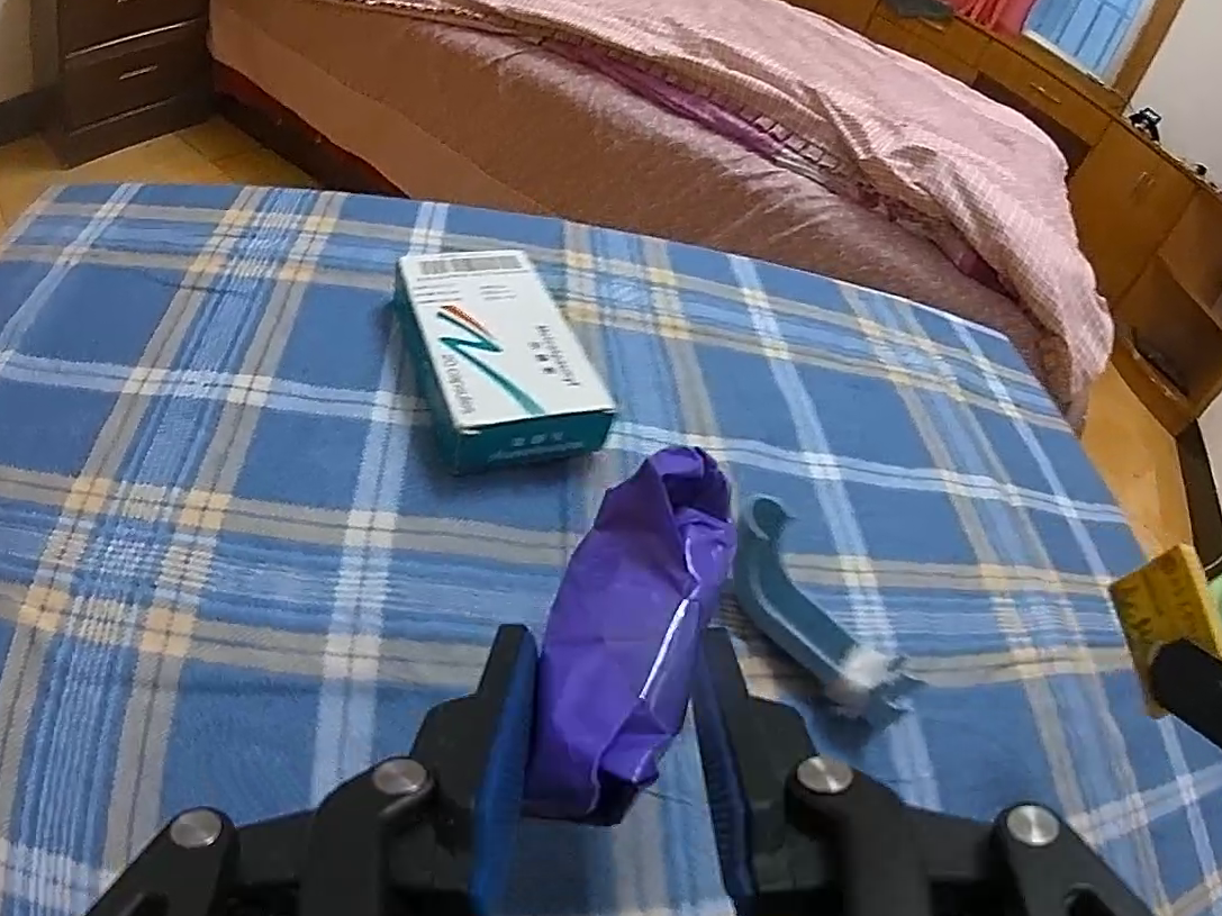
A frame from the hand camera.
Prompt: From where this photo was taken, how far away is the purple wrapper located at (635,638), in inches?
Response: about 4.5 in

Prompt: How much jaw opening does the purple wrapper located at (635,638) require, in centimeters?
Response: about 2.7 cm

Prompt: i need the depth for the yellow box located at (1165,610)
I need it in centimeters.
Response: about 13.9 cm

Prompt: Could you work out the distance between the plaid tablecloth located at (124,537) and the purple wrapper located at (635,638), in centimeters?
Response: about 13.8 cm

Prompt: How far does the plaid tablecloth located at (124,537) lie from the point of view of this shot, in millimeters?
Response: about 147 mm

